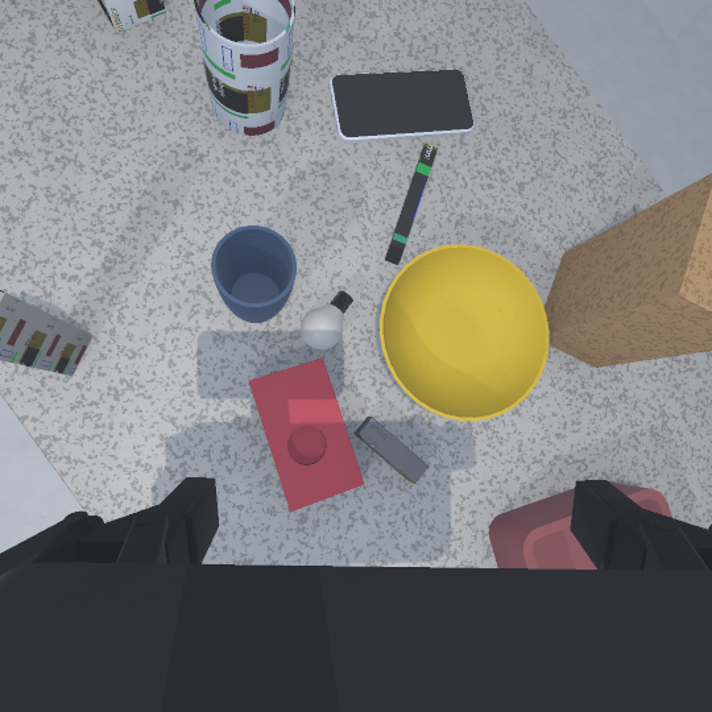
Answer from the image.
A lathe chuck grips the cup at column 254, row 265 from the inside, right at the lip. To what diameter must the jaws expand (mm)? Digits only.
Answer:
57
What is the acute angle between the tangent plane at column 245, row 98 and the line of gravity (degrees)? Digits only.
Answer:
1
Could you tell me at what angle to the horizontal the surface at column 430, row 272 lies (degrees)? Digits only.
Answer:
51
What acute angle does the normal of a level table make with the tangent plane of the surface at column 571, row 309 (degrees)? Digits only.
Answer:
0
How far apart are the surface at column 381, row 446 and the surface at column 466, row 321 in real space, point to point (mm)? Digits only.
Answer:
155
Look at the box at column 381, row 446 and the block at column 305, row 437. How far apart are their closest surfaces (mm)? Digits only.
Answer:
9
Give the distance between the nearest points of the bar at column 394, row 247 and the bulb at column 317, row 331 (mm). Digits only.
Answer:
60
